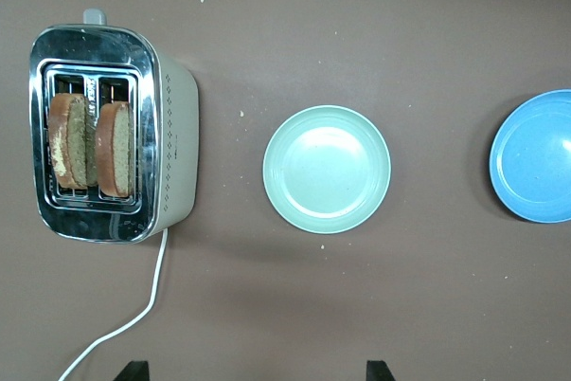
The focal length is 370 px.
To tow the toaster closer to the centre of the photo, which side of it should the rope be tied to, right or left?
right

Which sideways direction, left or right, would bring the gripper nearer to the toaster as the camera sees it?
left

